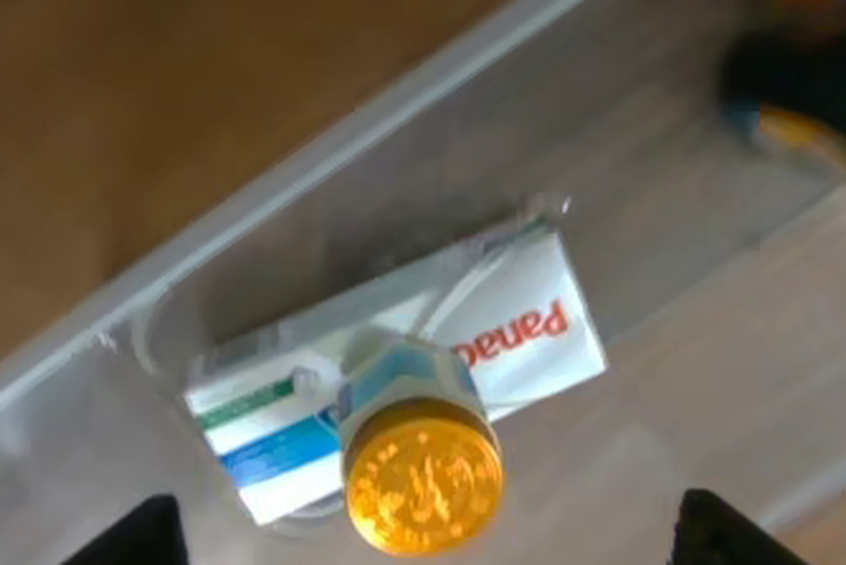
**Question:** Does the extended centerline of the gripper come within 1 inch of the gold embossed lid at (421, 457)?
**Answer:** no

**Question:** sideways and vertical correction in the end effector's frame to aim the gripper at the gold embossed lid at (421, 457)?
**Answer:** left by 0.3 centimeters; down by 6.3 centimeters

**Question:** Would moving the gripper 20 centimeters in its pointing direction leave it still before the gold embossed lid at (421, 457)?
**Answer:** no

